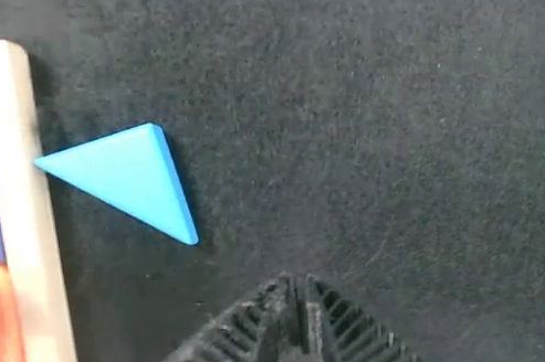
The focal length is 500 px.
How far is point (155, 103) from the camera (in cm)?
14.1
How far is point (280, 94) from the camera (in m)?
0.140
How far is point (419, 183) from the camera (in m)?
0.142
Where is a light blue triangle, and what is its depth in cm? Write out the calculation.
Position in the image: (128, 176)
Edge pixels: (113, 207), (155, 124)
Size in the image = √((155 - 113)² + (207 - 124)²) = 93 px
Physical size ≈ 2.5 cm
Distance = focal length · physical size / size in the image = 500 · 2.5 / 93 = 13.4 cm
